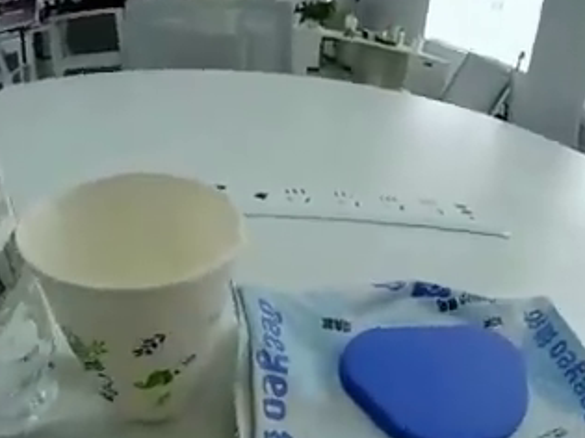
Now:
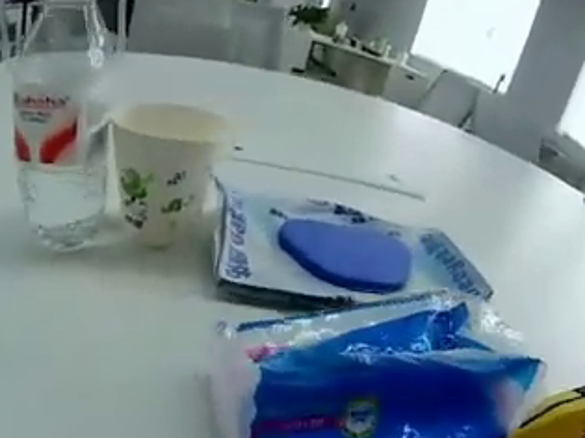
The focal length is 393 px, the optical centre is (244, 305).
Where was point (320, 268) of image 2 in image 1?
[408, 433]
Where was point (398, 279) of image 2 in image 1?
[515, 416]
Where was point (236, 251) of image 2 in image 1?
[275, 435]
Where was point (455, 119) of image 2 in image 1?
[487, 107]
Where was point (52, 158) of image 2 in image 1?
out of view
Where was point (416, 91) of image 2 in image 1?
[439, 79]
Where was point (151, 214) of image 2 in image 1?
[122, 388]
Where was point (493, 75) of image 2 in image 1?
[512, 53]
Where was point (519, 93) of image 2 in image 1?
[541, 70]
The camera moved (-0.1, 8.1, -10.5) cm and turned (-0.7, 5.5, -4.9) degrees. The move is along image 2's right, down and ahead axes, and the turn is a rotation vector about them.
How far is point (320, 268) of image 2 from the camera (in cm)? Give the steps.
Match in image 1: (408, 433)
Lens distortion: too large to triangulate
Depth ≈ 25.7 cm
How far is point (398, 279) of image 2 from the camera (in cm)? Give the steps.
Match in image 1: (515, 416)
Lens distortion: too large to triangulate
Depth ≈ 26.8 cm
